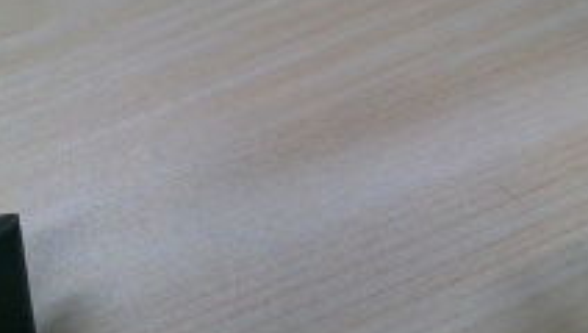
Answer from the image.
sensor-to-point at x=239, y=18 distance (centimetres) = 13.3
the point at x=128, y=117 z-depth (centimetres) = 11.8
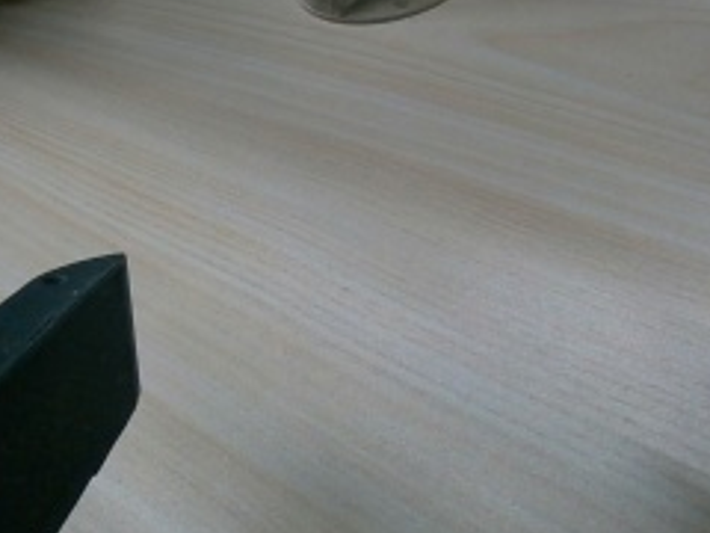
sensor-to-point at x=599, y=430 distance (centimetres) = 11.4
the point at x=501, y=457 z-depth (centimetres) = 11.5
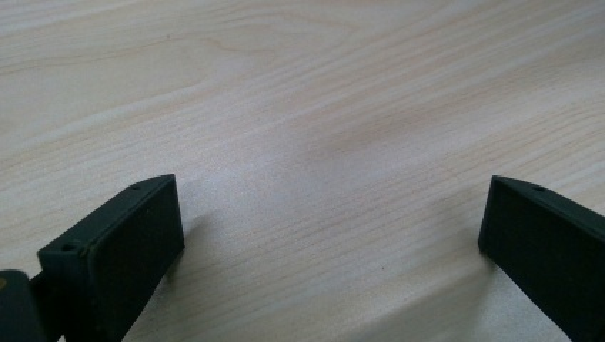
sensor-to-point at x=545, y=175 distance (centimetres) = 10.7
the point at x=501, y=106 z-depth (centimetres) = 12.1
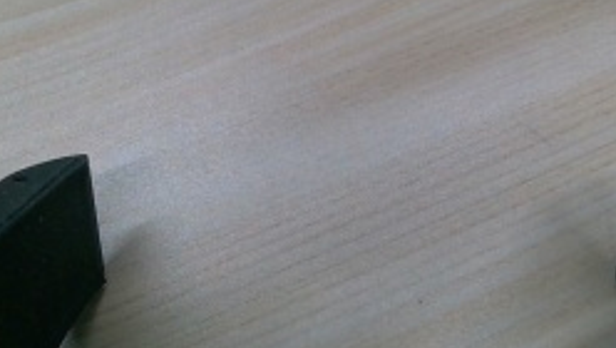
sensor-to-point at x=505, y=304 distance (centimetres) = 9.6
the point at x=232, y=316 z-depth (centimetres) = 9.6
